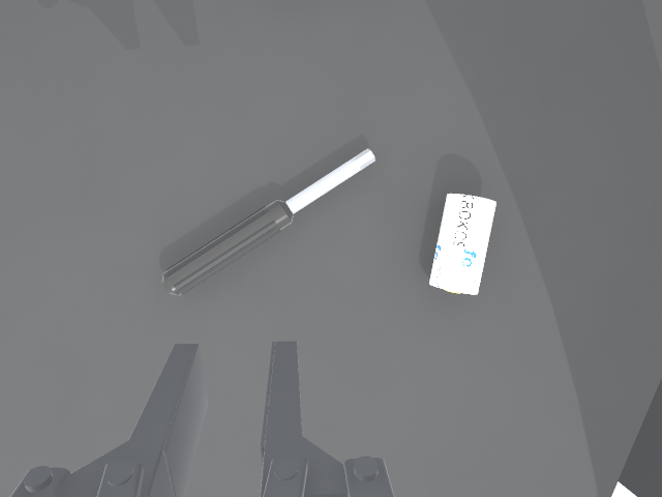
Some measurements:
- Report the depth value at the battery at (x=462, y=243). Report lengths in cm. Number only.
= 26.1
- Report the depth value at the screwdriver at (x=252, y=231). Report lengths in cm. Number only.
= 26.1
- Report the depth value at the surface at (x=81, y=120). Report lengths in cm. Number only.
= 26.3
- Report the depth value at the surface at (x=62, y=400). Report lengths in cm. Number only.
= 27.2
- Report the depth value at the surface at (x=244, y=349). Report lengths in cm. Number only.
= 28.0
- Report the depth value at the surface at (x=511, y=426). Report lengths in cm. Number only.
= 29.8
